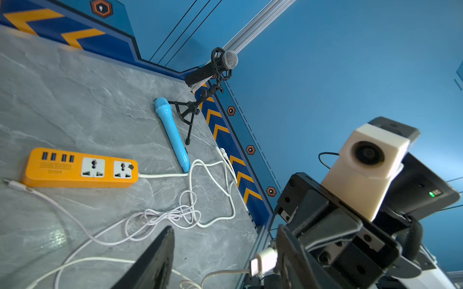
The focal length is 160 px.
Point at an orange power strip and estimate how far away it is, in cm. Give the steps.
Location: (79, 167)
Endpoints: (79, 187), (80, 153)
Apparent size = √((80 − 79)² + (187 − 153)²) = 34 px
Actual size ≈ 5.7 cm
Distance = focal length × actual size ÷ apparent size = 160 × 5.7 ÷ 34 = 26.8 cm
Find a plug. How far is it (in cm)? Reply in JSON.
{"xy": [262, 261], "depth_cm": 10.2}
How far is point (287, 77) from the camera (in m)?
0.646
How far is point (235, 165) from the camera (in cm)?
79.7
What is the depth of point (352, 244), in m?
0.150
